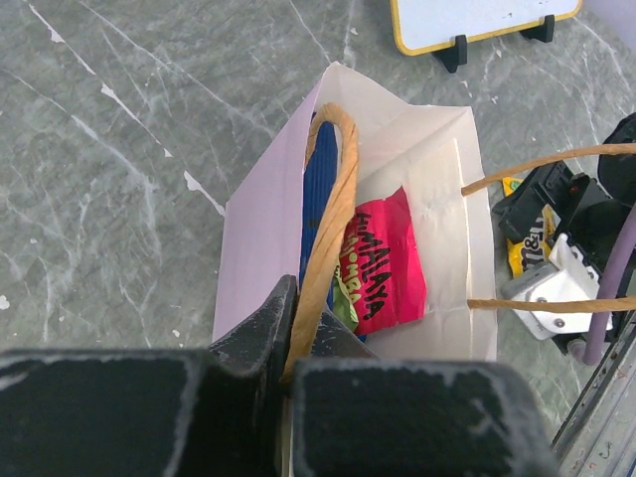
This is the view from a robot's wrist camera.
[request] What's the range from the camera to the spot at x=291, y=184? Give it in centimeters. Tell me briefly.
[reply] The distance from the camera to the spot at x=291, y=184 is 17.2 centimeters.
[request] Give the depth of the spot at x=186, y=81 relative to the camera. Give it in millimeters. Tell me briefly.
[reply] In camera coordinates, the spot at x=186, y=81 has a depth of 386 millimeters.
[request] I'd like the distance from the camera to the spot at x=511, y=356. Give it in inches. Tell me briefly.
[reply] The spot at x=511, y=356 sits 15.3 inches from the camera.
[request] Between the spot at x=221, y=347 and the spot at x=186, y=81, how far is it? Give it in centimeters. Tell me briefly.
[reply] The 3D distance between the spot at x=186, y=81 and the spot at x=221, y=347 comes to 36.9 centimeters.
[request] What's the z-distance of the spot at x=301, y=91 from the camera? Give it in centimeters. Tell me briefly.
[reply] The distance from the camera to the spot at x=301, y=91 is 41.2 centimeters.
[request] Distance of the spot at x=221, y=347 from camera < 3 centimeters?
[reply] No
